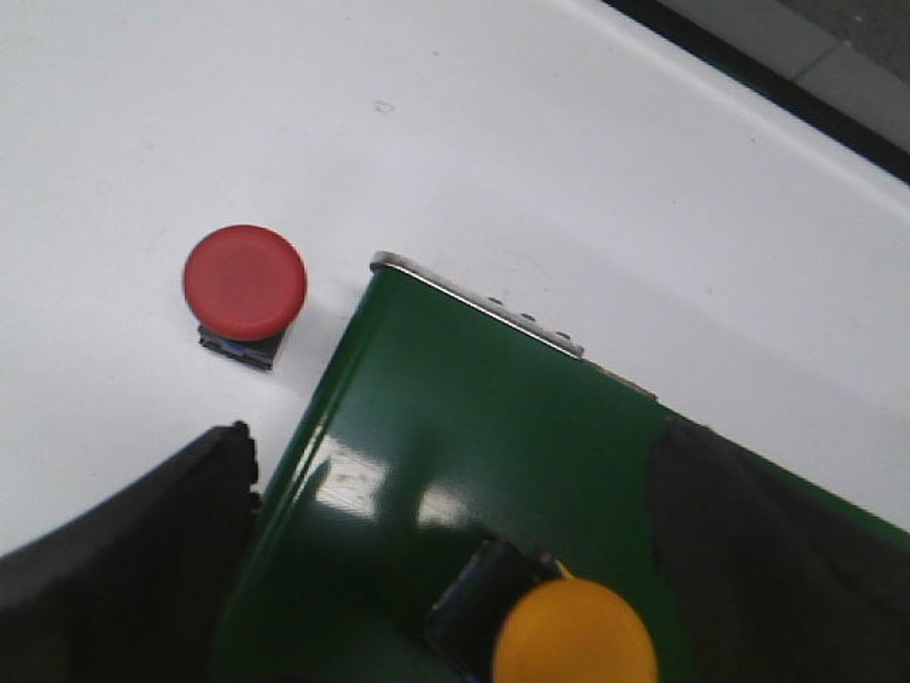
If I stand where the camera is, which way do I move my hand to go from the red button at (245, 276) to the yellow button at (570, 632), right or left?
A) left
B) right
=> B)
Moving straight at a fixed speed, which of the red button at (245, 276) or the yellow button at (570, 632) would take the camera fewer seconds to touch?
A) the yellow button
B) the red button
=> A)
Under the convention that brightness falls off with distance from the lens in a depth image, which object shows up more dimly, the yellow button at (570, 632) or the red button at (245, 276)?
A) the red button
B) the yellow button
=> A)
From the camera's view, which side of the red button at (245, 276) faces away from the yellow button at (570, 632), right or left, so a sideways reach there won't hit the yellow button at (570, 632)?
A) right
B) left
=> B)
